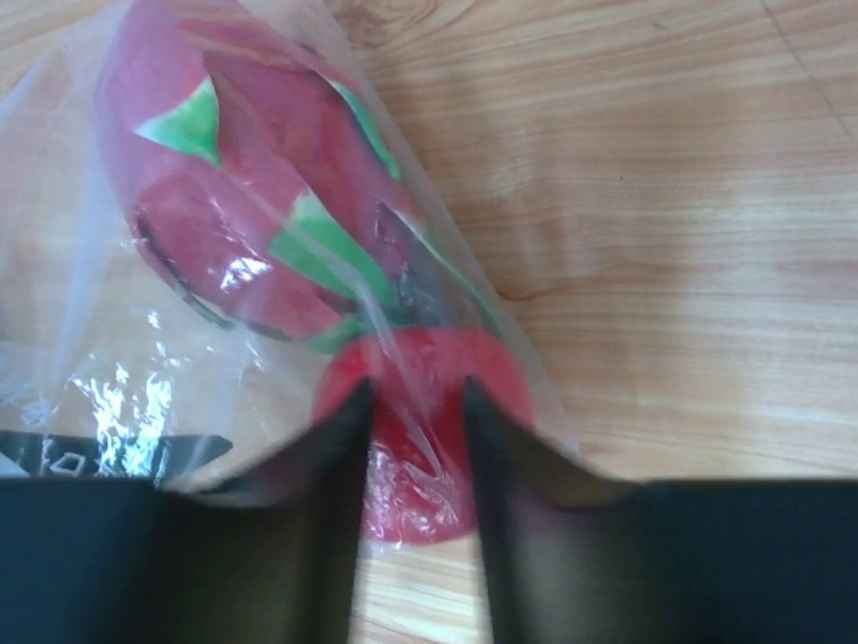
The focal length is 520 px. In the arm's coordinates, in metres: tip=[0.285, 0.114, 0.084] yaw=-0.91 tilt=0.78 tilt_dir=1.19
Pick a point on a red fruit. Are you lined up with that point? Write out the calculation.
Red fruit: pixel (418, 502)
Where the gripper would land if lowered straight down: (419, 390)
Offset right in the picture: about 0.006 m
Offset up in the picture: about -0.029 m
Picture right, in the arm's axes = (cos(yaw), sin(yaw)) = (cos(-0.91), sin(-0.91)) = (0.614, -0.790)
Picture up, in the arm's axes = (-sin(yaw), cos(yaw)) = (0.790, 0.614)
Move = offset right * picture right + offset up * picture up = 0.006 * (0.614, -0.790) + (-0.029) * (0.790, 0.614) = (-0.019, -0.023) m
Goal = tip + move = (0.285, 0.114) + (-0.019, -0.023) = (0.266, 0.091) m
Length of the move = sqrt((-0.019)^2 + (-0.023)^2) = 0.030 m
Lined up (within 0.02 m)? 0.030 >= 0.02, so no
